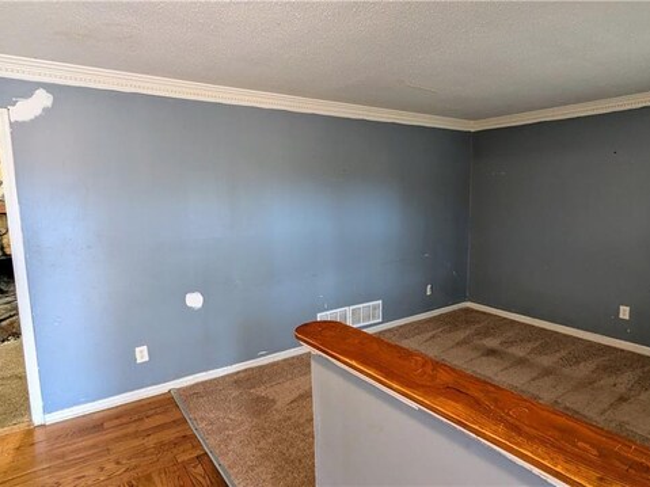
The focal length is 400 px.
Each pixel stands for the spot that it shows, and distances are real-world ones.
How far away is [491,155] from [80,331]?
160 inches

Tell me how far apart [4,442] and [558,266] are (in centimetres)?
447

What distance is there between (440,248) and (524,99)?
5.70 feet

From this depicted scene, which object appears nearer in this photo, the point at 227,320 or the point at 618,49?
the point at 618,49

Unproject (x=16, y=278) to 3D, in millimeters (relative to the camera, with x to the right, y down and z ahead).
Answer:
(-1790, 205, 2405)

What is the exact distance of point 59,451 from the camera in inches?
90.6

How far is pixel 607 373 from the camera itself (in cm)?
292

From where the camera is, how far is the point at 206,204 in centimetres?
295

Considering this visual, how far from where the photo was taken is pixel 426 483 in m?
1.07

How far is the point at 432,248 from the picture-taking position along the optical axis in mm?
4276

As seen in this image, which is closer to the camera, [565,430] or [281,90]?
[565,430]

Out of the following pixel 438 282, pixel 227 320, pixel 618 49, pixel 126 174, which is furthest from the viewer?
pixel 438 282

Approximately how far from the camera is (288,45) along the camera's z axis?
1997 mm

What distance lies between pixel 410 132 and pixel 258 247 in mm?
1960

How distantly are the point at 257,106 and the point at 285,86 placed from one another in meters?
0.36

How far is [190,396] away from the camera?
111 inches

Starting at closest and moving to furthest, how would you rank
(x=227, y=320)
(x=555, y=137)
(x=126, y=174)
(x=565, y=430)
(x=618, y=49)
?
(x=565, y=430), (x=618, y=49), (x=126, y=174), (x=227, y=320), (x=555, y=137)

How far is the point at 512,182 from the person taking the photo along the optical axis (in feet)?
13.4

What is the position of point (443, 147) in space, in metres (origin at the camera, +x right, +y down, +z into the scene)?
(1.28, -1.04, 4.22)

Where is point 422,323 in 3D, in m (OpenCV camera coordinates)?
(1.04, 0.84, 4.13)

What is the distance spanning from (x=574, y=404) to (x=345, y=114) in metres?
2.81

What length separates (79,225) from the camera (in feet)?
8.35

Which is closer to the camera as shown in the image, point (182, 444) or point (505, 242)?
point (182, 444)
